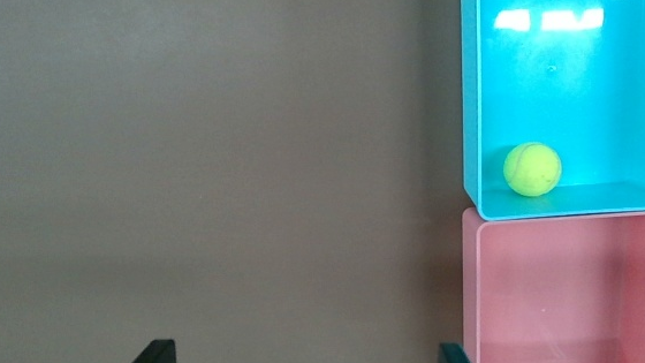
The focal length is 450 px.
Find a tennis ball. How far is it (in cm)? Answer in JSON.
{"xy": [533, 168], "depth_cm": 52.9}
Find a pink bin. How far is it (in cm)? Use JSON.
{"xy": [574, 299], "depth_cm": 61.6}
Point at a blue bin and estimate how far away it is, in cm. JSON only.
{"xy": [584, 4], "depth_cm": 54.2}
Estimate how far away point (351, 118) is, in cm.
57.1
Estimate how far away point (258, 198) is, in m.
0.59
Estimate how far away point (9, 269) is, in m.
0.61
